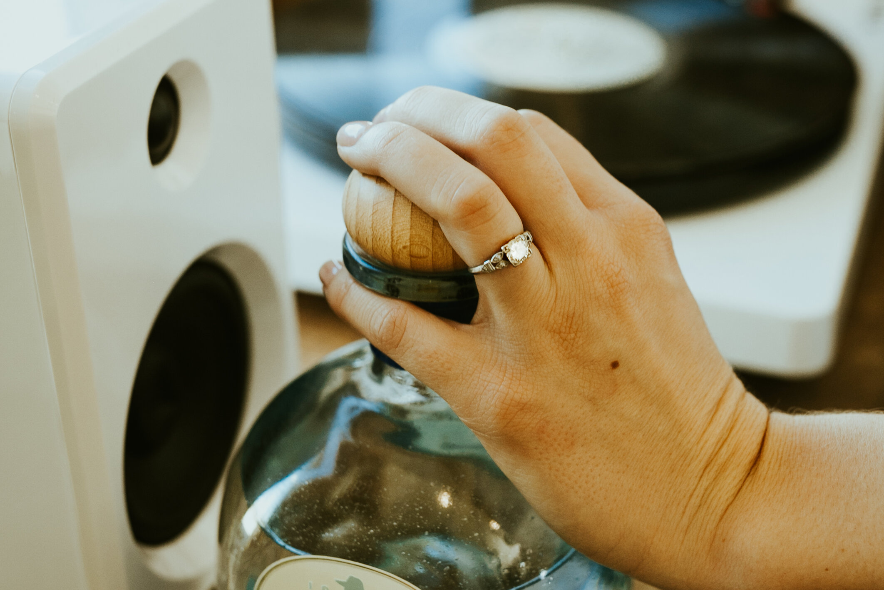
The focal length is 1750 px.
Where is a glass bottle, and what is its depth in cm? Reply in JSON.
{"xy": [404, 571], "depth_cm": 56.1}
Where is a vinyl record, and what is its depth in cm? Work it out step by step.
Pixel: (585, 58)
Edge pixels: (281, 16), (852, 96)
Size in the image = sqrt((852 - 281)^2 + (96 - 16)^2) = 577 px
Real size ≈ 31.5 cm
Distance from the camera = focal length * real size / size in the image = 1750 * 31.5 / 577 = 95.5 cm
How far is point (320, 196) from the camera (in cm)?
85.8
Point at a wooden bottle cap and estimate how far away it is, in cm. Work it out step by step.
Pixel: (395, 228)
Edge pixels: (343, 189), (464, 268)
Size in the image = sqrt((464 - 343)^2 + (268 - 189)^2) = 145 px
Real size ≈ 4.4 cm
Distance from the camera = focal length * real size / size in the image = 1750 * 4.4 / 145 = 53.1 cm
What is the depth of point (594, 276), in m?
0.544
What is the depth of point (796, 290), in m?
0.795
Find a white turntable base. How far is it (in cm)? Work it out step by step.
Pixel: (746, 243)
Edge pixels: (297, 289), (872, 177)
Size in the image = sqrt((872 - 297)^2 + (289 - 177)^2) = 586 px
Real size ≈ 28.0 cm
Distance from the camera = focal length * real size / size in the image = 1750 * 28.0 / 586 = 83.6 cm
